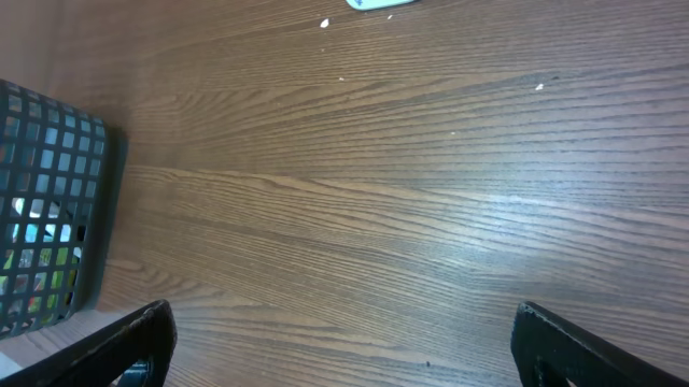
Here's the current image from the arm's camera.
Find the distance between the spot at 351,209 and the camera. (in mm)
It's 400 mm away.
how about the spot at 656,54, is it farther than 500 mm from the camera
No
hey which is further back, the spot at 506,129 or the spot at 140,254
the spot at 140,254
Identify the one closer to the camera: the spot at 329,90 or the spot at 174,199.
The spot at 329,90 is closer to the camera.
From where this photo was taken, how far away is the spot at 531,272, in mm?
It's roughly 309 mm from the lens.
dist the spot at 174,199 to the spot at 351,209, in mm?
That's roughly 308 mm.
